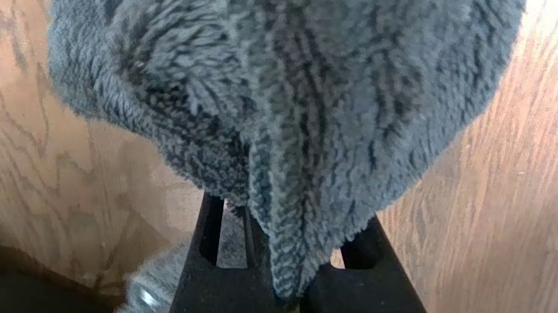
The spot at pixel 501,209 lies at roughly 53.0 centimeters from the camera.
The extra depth of the spot at pixel 460,285 over the spot at pixel 498,153 is 8.0 centimeters.
The direct distance between the spot at pixel 501,209 and the spot at pixel 498,153 works out to 7.2 centimeters.
Going straight from the spot at pixel 460,285 to the spot at pixel 488,254 covers 5.0 centimeters.
The depth of the spot at pixel 554,128 is 49.1 centimeters.
The straight-line distance between the spot at pixel 435,261 and the spot at pixel 440,192 is 9.4 centimeters.
